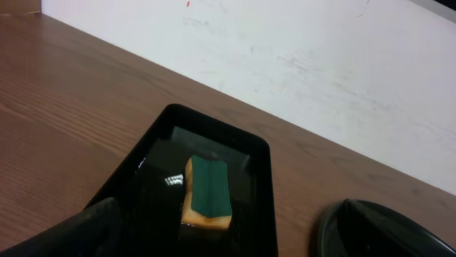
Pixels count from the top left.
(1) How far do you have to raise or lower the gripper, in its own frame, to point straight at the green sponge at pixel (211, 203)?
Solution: 5.0 in down.
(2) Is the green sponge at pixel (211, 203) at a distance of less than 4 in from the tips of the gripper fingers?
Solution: No.
